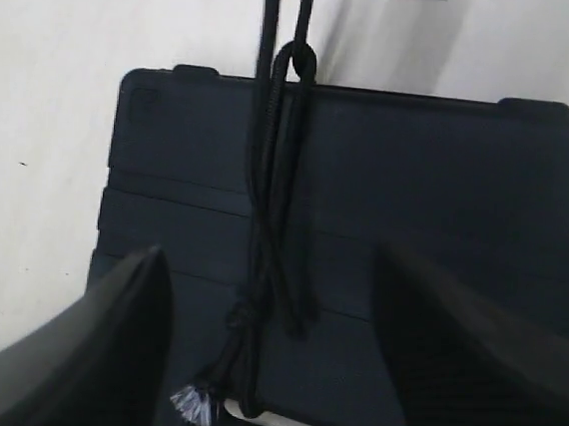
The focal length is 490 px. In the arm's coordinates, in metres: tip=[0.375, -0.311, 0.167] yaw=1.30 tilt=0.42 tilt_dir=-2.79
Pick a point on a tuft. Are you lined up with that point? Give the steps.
Tuft: pixel (193, 403)
Going straight down, the gripper lands at: (331, 231)
Offset right in the picture: about -0.069 m
Offset up in the picture: about -0.089 m
Picture right, in the arm's axes = (cos(yaw), sin(yaw)) = (cos(1.30), sin(1.30)) = (0.267, 0.964)
Picture up, in the arm's axes = (-sin(yaw), cos(yaw)) = (-0.964, 0.267)
Move = offset right * picture right + offset up * picture up = -0.069 * (0.267, 0.964) + (-0.089) * (-0.964, 0.267) = (0.067, -0.090) m
Goal = tip + move = (0.375, -0.311) + (0.067, -0.090) = (0.442, -0.401) m
Length of the move = sqrt(0.067^2 + (-0.090)^2) = 0.112 m
Lined up (within 0.02 m)? 0.112 >= 0.02, so no
